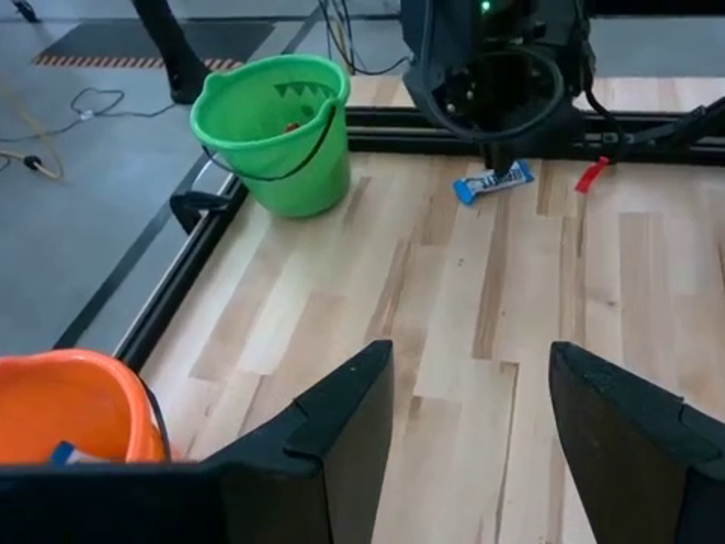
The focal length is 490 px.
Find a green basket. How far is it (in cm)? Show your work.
Pixel: (284, 92)
Edges: (270, 58), (270, 210)
Size in pixels = 210 - 58 = 152 px
Physical size ≈ 17.6 cm
Distance from the camera = focal length · physical size / size in pixels = 490 · 17.6 / 152 = 56.7 cm
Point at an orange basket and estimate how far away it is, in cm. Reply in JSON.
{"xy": [47, 399], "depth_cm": 34.8}
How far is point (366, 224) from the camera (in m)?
0.561
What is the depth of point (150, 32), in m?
2.195
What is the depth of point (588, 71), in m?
0.517
